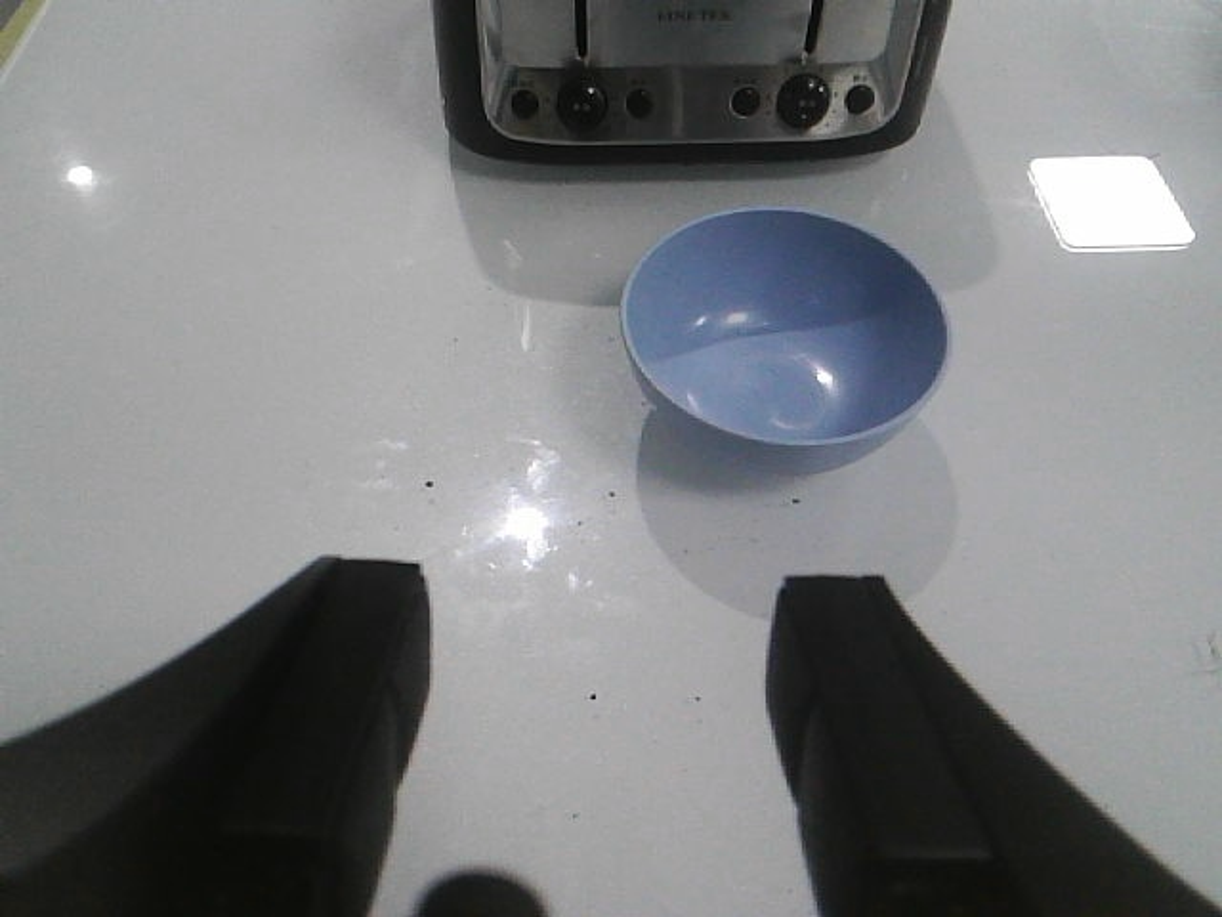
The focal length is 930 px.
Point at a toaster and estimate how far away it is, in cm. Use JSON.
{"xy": [548, 81], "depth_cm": 48.5}
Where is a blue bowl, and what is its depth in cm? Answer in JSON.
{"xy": [783, 325], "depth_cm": 44.8}
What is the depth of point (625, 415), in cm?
42.7
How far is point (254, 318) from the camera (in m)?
0.462
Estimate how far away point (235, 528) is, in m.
0.389
